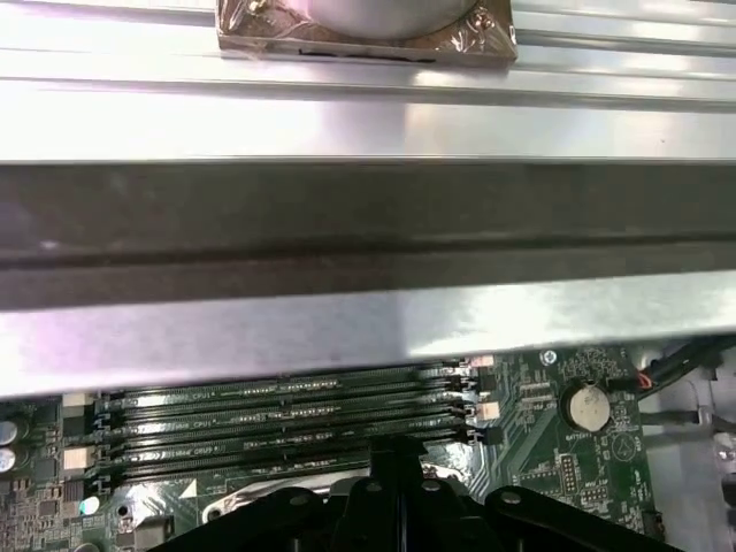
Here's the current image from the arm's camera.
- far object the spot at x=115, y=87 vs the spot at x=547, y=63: The spot at x=547, y=63.
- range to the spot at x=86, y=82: 8.3 in.
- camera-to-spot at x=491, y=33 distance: 9.7 in.
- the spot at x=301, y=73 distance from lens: 9.1 in.
